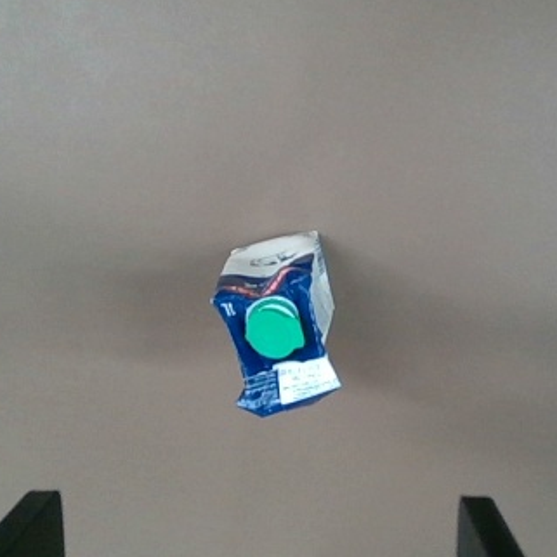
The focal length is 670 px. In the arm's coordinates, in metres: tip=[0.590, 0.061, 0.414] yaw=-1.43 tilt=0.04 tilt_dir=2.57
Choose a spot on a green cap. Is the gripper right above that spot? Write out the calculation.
Green cap: pixel (275, 330)
Where the gripper would land: (299, 316)
Error right in the picture ≈ -0.014 m
Error up in the picture ≈ -0.008 m
Picture right, in the arm's axes = (cos(yaw), sin(yaw)) = (cos(-1.43), sin(-1.43)) = (0.140, -0.990)
Picture up, in the arm's axes = (-sin(yaw), cos(yaw)) = (0.990, 0.140)
Move = error right × picture right + error up × picture up = -0.014 × (0.140, -0.990) + (-0.008) × (0.990, 0.140) = (-0.010, 0.013) m
Goal = tip + move = (0.590, 0.061) + (-0.010, 0.013) = (0.580, 0.074) m
Distance to move = √((-0.010)² + 0.013²) = 0.016 m
Lined up (within 0.02 m)? 0.016 < 0.02, so yes
